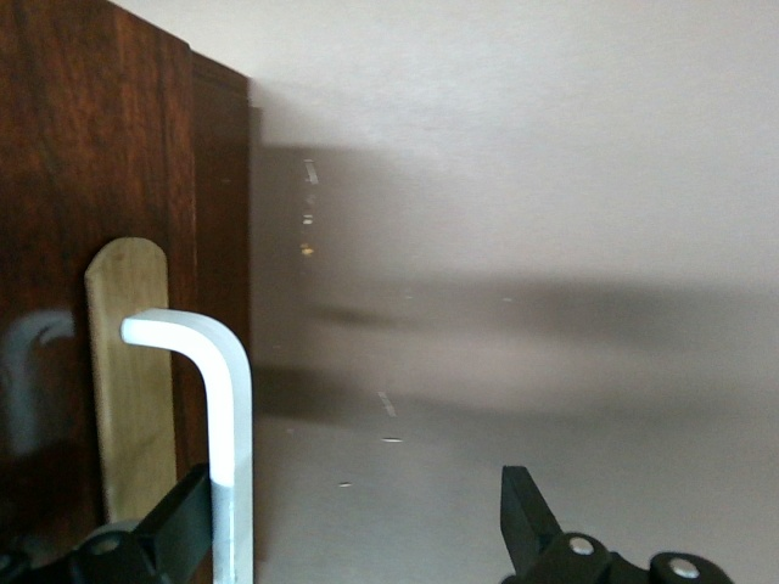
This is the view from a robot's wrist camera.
To center the white handle at x=225, y=415 on the tool axis, the gripper moves 1.5 inches to the left and 1.2 inches up.
The estimated depth of the white handle at x=225, y=415 from the camera is 5.3 inches.
